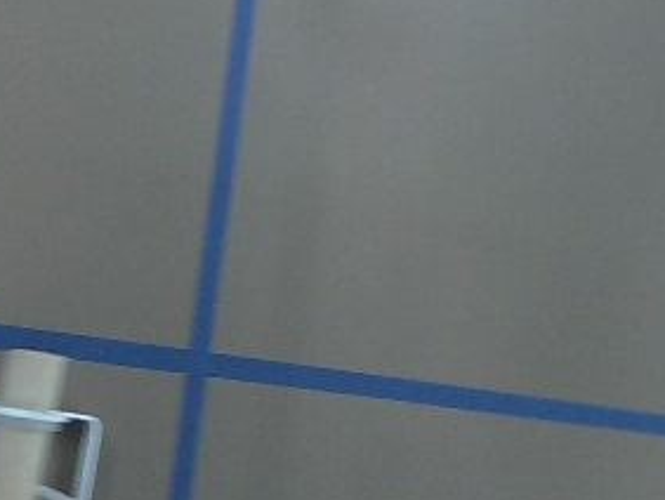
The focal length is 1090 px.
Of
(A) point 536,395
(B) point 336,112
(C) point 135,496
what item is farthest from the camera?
(A) point 536,395

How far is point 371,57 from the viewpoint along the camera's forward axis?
1.740 feet

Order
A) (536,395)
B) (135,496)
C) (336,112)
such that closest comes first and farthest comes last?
(135,496)
(336,112)
(536,395)

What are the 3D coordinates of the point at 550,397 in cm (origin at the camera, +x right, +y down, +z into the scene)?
(10.4, 7.0, 55.7)

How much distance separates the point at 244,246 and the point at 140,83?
0.086 metres

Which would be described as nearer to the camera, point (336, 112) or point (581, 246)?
point (336, 112)

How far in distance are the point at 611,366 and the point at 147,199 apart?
0.255 meters

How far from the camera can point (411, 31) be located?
0.543 metres

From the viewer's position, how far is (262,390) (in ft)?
1.593

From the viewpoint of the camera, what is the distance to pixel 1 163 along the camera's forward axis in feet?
1.444

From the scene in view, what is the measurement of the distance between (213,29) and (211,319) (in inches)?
5.19

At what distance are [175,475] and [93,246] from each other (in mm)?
101

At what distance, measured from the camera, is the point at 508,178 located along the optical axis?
560 millimetres

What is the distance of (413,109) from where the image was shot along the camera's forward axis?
21.20 inches

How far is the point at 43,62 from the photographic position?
0.453 m

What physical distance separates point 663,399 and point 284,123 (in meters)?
0.245

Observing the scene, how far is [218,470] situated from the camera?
472 millimetres

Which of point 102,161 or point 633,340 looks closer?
point 102,161

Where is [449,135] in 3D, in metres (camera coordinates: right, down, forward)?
(0.057, -0.057, 0.547)

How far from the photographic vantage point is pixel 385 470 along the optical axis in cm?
51.0

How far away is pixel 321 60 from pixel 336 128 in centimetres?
3.4

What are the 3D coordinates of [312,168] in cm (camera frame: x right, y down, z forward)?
(-0.9, -3.8, 50.9)

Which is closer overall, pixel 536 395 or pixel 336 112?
pixel 336 112
